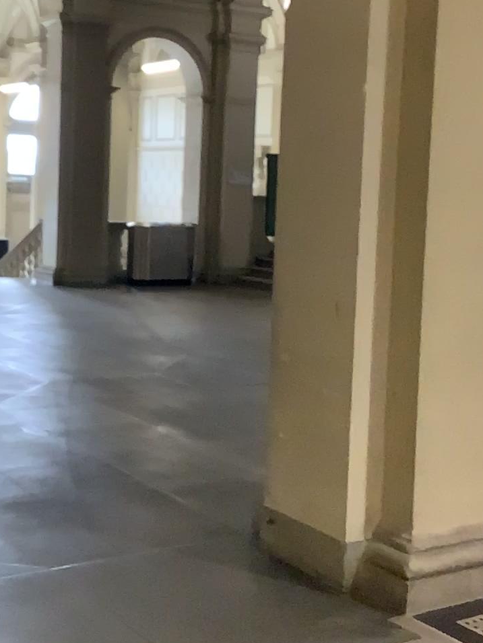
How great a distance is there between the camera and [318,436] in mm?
4648

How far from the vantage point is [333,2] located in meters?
4.38

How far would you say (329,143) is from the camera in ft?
14.6

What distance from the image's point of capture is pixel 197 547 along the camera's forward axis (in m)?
4.87

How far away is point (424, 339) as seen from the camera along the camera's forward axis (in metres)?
4.34

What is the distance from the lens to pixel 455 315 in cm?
436

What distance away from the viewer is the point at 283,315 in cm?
476
